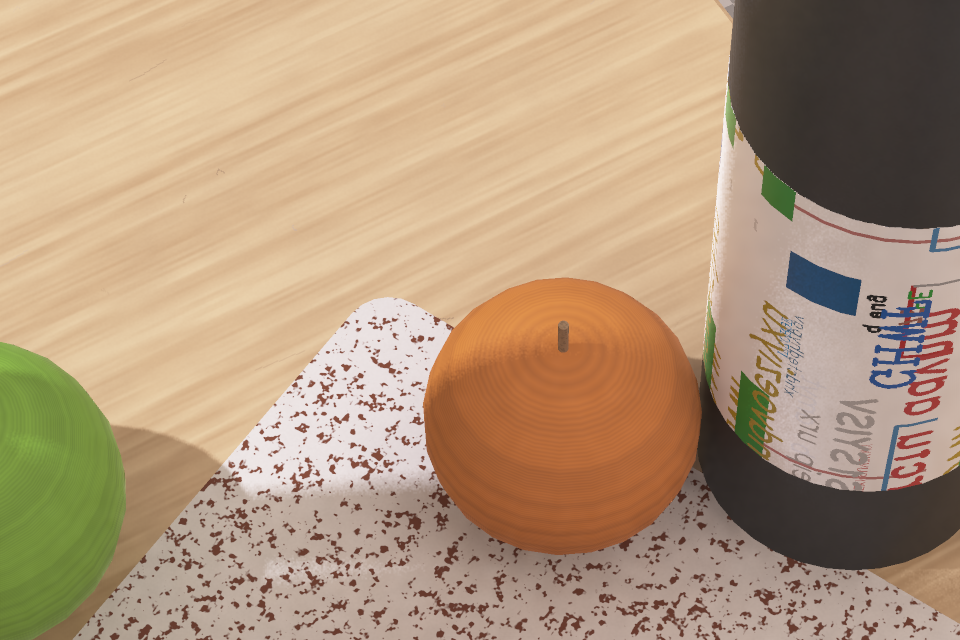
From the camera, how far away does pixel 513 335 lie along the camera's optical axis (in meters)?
0.703

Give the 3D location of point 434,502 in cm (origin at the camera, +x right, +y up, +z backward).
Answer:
(-1.1, -4.6, -74.8)

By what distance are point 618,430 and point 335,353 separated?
107 millimetres

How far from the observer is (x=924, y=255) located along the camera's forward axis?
0.618 metres

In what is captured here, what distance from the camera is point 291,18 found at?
0.833 meters

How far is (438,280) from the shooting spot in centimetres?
78.5

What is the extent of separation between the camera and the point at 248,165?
2.645ft

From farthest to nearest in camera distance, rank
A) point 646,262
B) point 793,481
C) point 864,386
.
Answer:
point 646,262, point 793,481, point 864,386

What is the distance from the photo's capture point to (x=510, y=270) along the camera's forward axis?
0.786m

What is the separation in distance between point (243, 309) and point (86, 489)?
0.341 feet

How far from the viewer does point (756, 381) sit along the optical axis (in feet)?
2.246

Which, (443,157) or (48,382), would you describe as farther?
(443,157)

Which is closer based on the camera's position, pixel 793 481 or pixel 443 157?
pixel 793 481

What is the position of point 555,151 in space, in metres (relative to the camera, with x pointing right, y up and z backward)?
(0.021, 0.046, -0.807)

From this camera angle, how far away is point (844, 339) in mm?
649

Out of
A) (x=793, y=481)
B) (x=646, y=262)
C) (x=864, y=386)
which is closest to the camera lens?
(x=864, y=386)

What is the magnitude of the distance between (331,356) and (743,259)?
0.507 ft

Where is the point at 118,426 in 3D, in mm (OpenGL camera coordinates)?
(-93, -27, -762)

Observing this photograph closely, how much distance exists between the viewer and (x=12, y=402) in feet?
2.255

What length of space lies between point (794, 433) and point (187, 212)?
195 millimetres

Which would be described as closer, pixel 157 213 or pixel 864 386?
pixel 864 386

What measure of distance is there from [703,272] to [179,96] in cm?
15.4

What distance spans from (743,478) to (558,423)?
57mm
